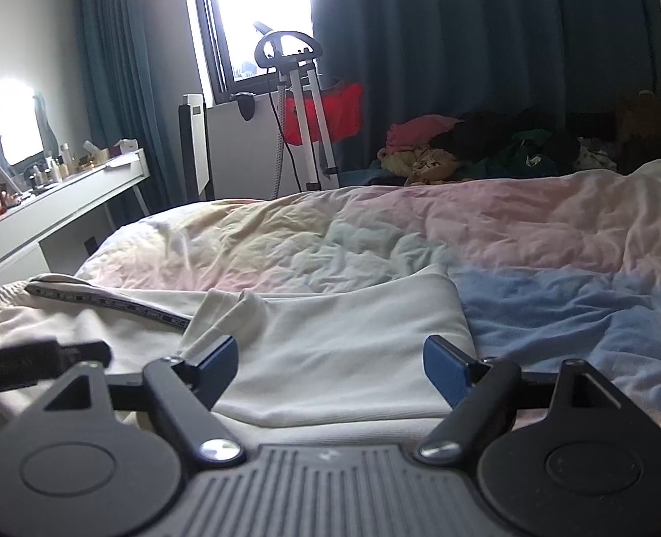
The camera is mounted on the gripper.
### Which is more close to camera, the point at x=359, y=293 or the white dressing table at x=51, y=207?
point at x=359, y=293

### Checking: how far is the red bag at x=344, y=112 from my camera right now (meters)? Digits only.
1.28

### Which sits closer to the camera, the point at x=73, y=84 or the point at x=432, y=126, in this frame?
point at x=432, y=126

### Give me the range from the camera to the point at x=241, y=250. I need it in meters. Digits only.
0.63

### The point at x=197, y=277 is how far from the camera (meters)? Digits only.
0.58

